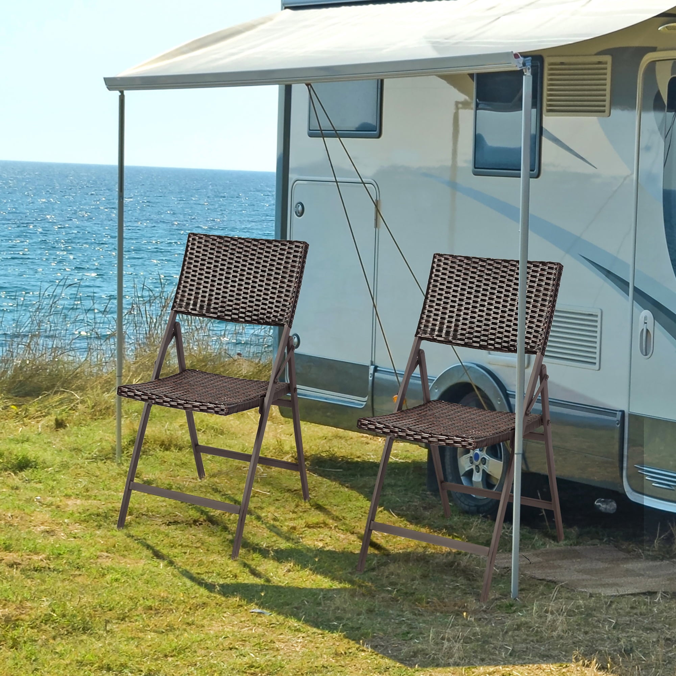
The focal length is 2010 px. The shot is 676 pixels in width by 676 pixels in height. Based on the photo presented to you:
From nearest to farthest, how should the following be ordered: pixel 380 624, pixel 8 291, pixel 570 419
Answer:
pixel 380 624
pixel 570 419
pixel 8 291

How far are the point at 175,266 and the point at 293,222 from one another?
53879mm

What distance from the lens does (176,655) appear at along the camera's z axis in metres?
6.32

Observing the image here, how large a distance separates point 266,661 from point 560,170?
3.13 meters

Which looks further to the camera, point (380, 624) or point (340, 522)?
point (340, 522)

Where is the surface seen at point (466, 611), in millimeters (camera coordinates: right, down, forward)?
(459, 979, 7167)

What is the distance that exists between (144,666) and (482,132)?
3728 mm

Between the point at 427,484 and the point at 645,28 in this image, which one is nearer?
the point at 645,28

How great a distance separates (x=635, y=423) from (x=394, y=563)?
3.68ft

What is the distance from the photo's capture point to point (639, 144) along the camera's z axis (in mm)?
8005

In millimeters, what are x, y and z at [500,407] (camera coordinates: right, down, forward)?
(735, 315, 9063)

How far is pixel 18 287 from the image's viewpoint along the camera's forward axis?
53191mm

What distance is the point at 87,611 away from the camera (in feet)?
22.4

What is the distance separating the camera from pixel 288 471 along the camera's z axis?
10.8 metres

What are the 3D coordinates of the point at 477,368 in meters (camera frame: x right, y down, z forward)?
(0.65, 0.14, 9.32)

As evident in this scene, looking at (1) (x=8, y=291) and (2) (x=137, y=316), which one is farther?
(1) (x=8, y=291)

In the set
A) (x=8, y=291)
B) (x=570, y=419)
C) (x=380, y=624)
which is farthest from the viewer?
(x=8, y=291)

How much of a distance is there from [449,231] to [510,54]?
9.33 feet

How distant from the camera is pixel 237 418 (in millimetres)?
13066

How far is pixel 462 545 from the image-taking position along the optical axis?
7.49m

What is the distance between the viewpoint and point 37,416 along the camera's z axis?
41.4 feet

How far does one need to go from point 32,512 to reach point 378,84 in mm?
2719

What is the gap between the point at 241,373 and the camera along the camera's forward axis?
48.7 ft
